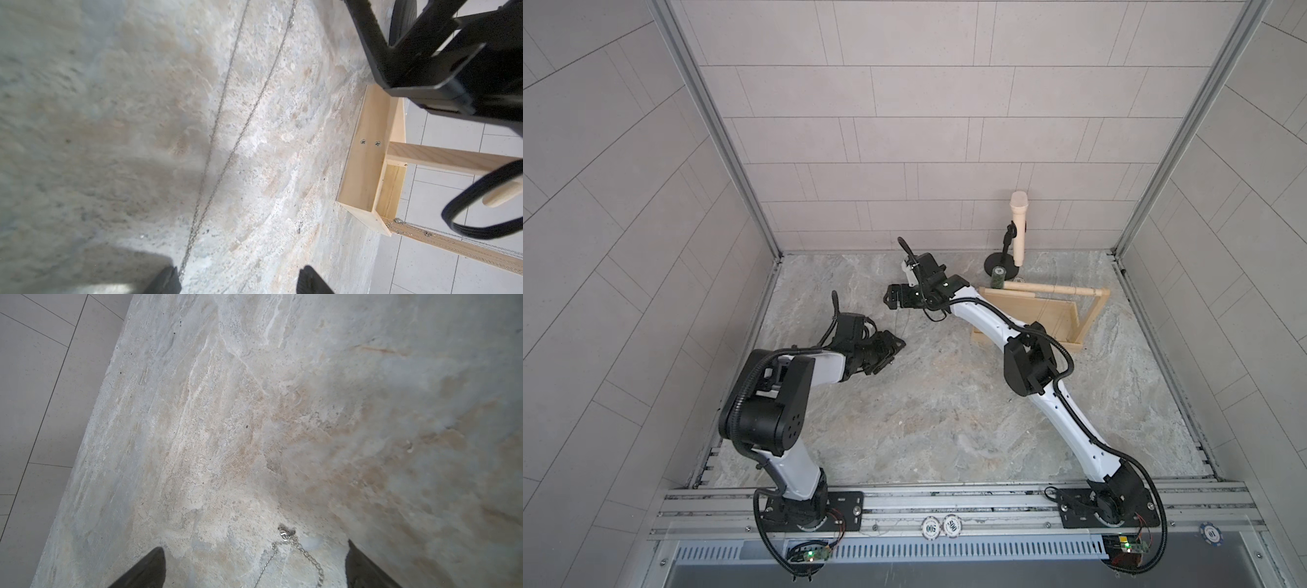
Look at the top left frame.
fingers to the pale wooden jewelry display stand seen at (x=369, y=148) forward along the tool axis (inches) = 6.5
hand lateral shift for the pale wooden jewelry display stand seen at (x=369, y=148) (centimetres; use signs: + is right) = 15.6
